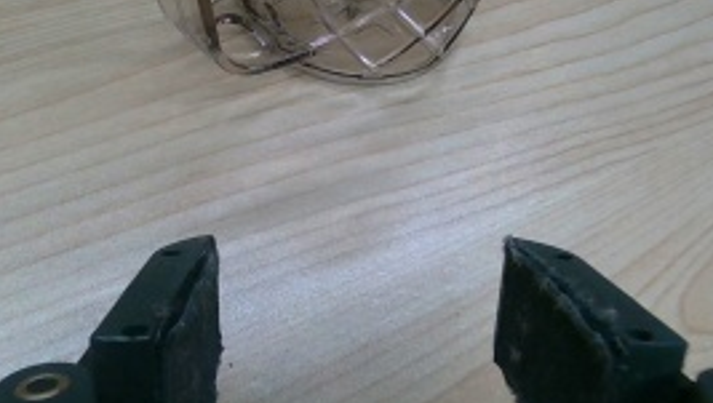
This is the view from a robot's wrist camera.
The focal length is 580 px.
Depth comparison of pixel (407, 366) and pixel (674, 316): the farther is pixel (674, 316).
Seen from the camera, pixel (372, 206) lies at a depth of 0.15 meters.
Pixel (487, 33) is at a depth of 0.19 meters.
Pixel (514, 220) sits 0.15 meters from the camera.
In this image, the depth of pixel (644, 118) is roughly 0.18 meters.
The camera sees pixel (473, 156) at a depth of 0.16 meters.
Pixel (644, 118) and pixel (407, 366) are 0.11 meters apart.
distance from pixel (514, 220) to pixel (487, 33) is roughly 0.07 meters
